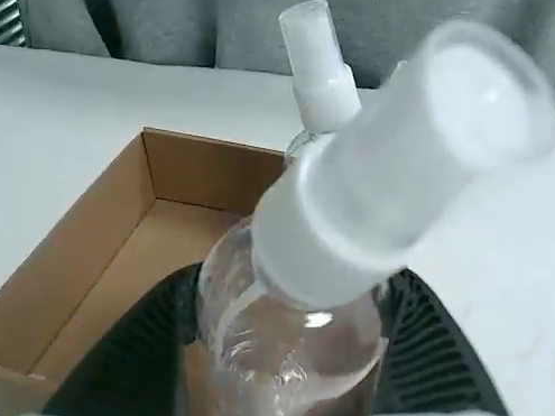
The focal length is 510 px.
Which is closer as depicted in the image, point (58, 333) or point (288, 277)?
point (288, 277)

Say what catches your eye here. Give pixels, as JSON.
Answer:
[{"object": "clear bottle", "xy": [288, 334]}]

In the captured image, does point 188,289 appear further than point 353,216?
Yes

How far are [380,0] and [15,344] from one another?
0.340 meters

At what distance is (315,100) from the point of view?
0.621 ft

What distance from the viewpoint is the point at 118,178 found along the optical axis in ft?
0.928

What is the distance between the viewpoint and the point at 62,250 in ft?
0.815

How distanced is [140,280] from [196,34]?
260 mm

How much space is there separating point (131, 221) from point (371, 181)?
0.242m

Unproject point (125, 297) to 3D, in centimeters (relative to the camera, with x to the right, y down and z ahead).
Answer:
(-8.3, 4.9, 27.7)

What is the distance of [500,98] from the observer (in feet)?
0.255

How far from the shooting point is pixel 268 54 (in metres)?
0.442

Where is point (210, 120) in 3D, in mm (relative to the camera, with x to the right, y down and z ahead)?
(-53, -69, 402)

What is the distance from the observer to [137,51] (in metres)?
0.474

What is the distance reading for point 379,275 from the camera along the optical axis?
10.0cm

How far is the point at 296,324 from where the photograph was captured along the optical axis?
11.7cm

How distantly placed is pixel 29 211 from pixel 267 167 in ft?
0.544

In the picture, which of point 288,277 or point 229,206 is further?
point 229,206
